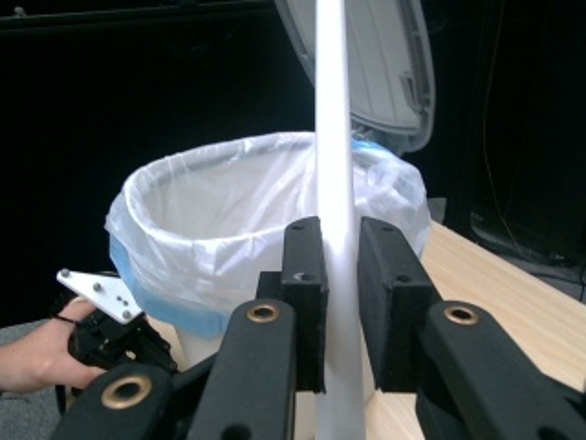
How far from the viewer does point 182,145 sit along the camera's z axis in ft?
3.632

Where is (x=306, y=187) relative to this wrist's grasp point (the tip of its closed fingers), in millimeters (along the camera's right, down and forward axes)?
(3, -39, 292)

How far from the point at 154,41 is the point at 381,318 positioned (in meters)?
1.057

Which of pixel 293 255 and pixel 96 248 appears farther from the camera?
pixel 96 248

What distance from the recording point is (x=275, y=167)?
411mm

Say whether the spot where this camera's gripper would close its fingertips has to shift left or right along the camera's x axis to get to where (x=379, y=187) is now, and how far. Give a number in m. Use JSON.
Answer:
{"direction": "right", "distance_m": 0.050}

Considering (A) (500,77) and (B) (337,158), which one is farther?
(A) (500,77)

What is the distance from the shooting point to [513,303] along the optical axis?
0.504m

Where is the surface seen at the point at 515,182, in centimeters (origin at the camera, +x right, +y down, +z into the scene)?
(86.0, -14.5, 151.7)

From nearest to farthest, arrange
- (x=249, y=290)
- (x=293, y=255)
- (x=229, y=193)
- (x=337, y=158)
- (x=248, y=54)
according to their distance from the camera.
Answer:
1. (x=293, y=255)
2. (x=337, y=158)
3. (x=249, y=290)
4. (x=229, y=193)
5. (x=248, y=54)

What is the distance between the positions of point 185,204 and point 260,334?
0.335 m

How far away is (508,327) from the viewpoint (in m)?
0.471

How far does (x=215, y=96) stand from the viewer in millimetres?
1079

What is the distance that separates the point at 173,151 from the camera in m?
1.106

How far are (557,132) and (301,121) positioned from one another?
2.918 feet

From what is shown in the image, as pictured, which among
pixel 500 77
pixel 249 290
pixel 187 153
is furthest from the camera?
pixel 500 77

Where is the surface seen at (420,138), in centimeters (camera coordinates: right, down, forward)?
(9.3, -6.0, 28.9)

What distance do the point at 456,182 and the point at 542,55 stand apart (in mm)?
496

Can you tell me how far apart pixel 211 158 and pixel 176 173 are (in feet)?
0.120

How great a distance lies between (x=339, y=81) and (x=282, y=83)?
41.34 inches

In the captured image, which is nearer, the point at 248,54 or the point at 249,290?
the point at 249,290

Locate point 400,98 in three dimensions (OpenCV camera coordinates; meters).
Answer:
(0.080, -0.091, 0.295)

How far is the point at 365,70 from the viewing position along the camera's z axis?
0.318m

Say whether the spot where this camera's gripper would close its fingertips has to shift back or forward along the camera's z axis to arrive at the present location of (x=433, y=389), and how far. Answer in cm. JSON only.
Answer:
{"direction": "back", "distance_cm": 4.3}

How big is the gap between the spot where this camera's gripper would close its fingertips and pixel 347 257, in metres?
0.012

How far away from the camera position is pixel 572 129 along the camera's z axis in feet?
4.264

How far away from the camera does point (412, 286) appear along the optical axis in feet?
0.237
